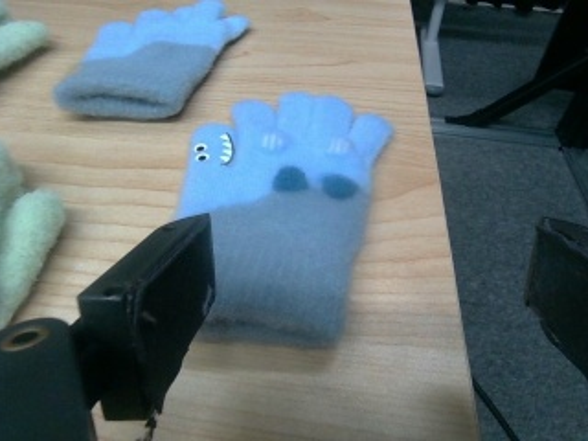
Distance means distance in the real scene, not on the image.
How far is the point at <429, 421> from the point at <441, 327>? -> 3.0 centimetres
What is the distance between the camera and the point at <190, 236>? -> 8.4 centimetres
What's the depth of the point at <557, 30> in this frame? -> 102.2 centimetres
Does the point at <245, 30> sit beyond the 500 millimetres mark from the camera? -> nope
